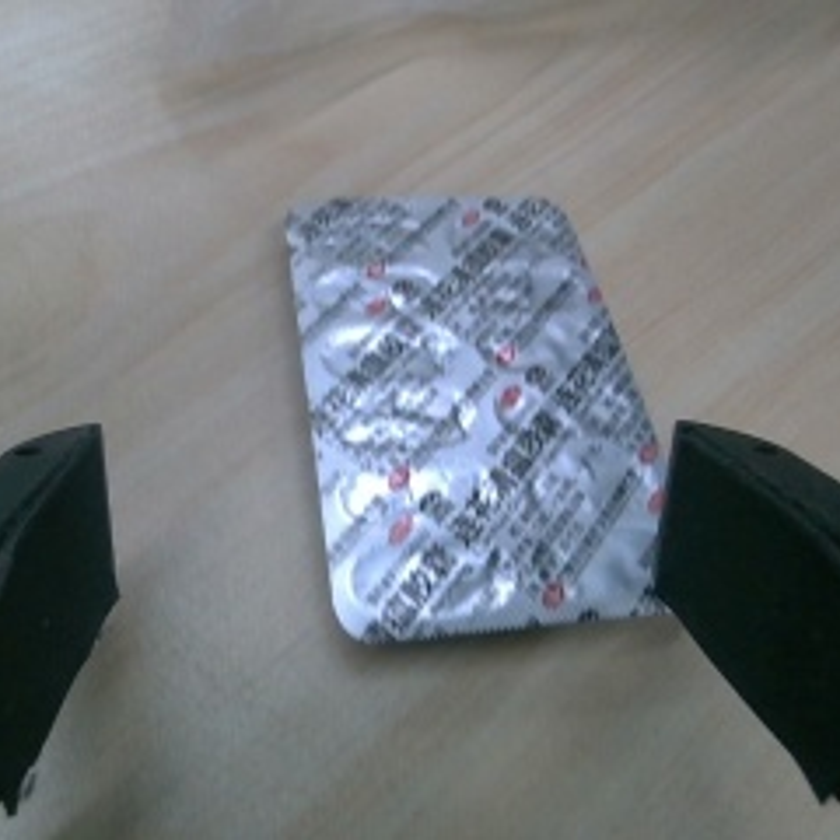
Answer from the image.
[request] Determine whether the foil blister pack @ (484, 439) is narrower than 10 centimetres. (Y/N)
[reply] Y.
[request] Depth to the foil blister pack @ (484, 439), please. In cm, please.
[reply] 12.3
